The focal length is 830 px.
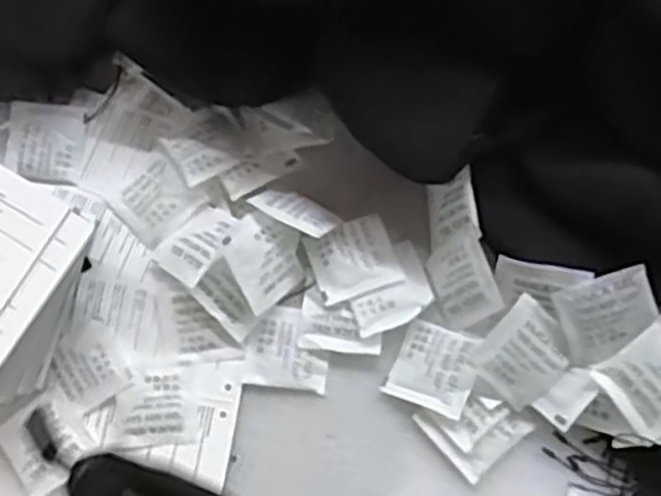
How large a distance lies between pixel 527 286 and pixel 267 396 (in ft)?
0.434

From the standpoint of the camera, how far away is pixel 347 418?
0.396m

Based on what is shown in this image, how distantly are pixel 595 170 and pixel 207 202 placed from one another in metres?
0.185

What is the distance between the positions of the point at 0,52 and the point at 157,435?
20.8 cm

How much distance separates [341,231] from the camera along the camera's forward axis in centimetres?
41.5

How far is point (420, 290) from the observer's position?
0.401m

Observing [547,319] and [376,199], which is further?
[376,199]

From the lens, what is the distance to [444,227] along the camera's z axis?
1.325 feet

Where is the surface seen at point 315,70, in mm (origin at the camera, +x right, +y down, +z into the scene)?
(-7, -82, 384)

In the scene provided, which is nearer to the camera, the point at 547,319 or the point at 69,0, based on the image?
the point at 547,319

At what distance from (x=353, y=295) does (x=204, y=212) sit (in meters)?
0.086

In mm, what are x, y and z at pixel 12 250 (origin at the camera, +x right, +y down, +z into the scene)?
(-145, 1, 377)

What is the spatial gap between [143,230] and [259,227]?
66mm

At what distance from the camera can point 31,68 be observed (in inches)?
16.68

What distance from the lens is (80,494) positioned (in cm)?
22.6

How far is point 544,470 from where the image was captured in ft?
1.268

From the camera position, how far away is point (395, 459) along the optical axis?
0.389 m

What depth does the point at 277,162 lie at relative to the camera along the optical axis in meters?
0.418

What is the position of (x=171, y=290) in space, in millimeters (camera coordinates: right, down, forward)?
(-79, 21, 410)

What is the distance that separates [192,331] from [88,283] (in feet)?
0.197

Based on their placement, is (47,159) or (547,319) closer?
(547,319)
